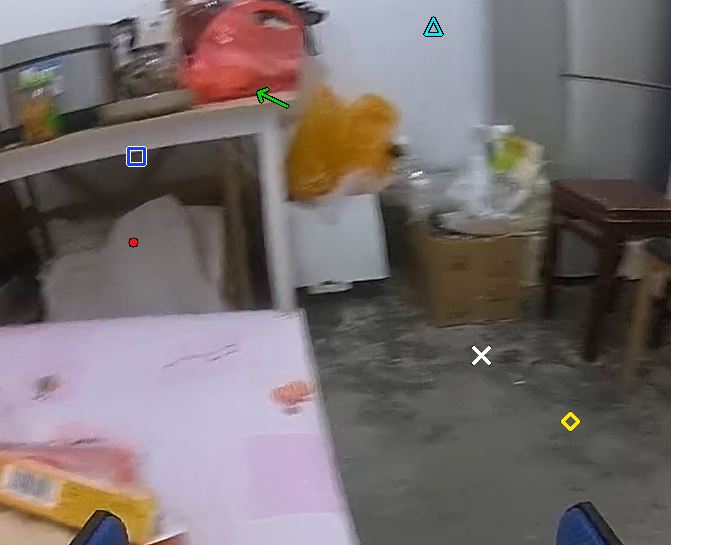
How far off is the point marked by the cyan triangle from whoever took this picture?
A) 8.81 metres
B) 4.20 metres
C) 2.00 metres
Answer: C
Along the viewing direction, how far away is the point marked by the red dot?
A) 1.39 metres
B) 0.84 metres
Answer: A
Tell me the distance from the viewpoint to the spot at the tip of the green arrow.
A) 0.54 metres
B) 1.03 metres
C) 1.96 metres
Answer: B
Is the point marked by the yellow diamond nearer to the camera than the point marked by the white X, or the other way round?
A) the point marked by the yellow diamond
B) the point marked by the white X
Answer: A
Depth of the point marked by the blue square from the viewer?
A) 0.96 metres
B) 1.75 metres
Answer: B
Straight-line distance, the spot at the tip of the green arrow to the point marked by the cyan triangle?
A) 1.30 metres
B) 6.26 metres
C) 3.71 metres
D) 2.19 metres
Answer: A
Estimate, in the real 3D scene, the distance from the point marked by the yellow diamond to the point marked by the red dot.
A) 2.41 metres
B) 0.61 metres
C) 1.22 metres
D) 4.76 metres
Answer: C
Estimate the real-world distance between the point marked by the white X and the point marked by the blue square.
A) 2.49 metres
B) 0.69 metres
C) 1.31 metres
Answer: C
